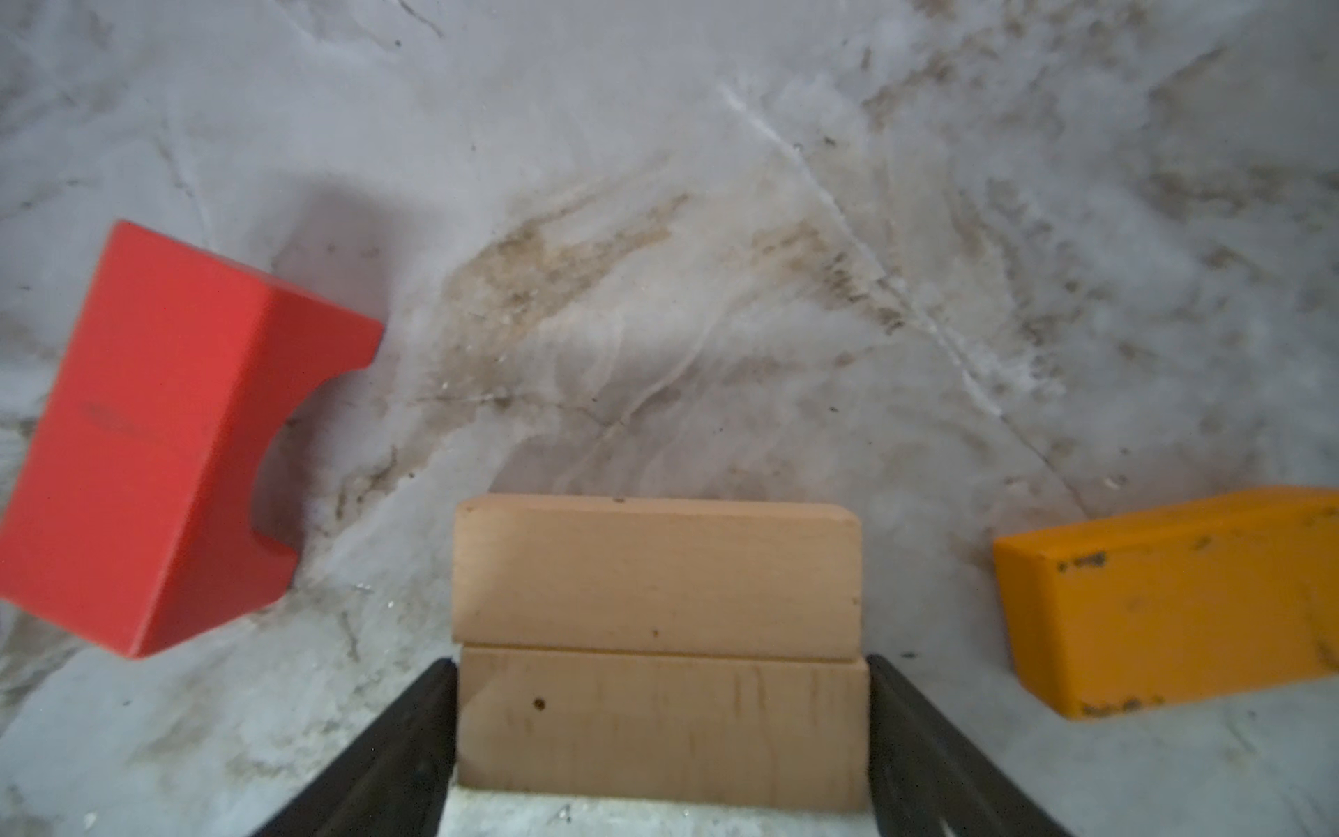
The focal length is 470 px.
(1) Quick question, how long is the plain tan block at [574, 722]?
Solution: 7.4cm.
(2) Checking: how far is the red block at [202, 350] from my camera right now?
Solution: 7.4cm.
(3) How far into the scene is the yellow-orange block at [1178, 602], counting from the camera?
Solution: I'd say 8.2cm.
